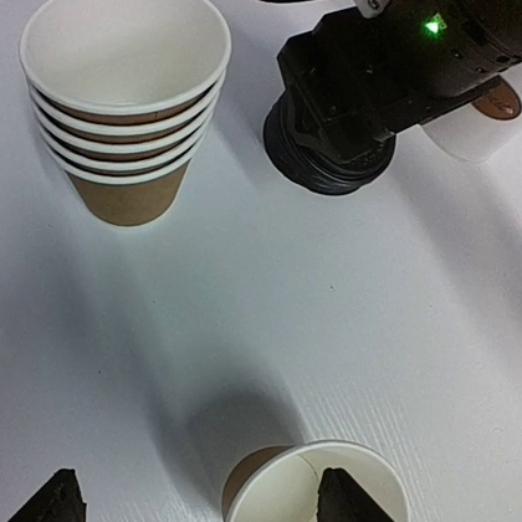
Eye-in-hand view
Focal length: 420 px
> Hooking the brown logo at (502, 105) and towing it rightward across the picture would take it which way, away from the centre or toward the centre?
away from the centre
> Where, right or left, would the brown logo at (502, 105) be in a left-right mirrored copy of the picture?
left
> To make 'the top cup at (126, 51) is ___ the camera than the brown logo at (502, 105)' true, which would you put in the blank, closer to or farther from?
closer to
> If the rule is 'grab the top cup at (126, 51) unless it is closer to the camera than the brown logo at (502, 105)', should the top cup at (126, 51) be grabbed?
no
